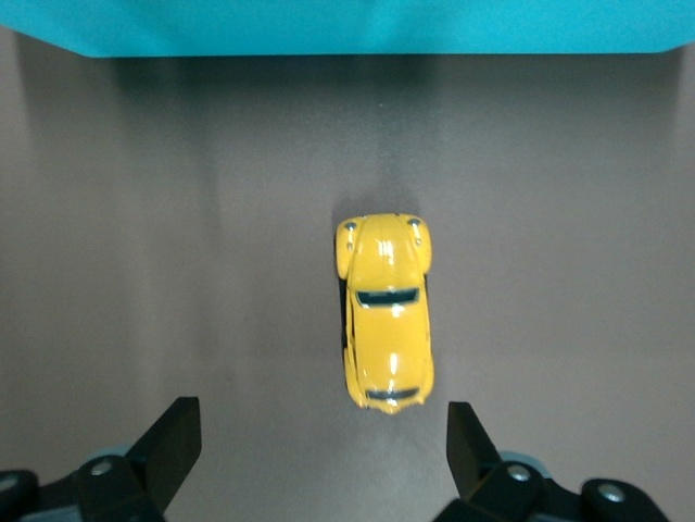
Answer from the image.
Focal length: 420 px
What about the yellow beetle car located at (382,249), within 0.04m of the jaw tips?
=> No.
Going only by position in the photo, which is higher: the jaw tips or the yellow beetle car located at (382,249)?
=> The yellow beetle car located at (382,249).
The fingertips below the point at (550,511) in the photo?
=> No.
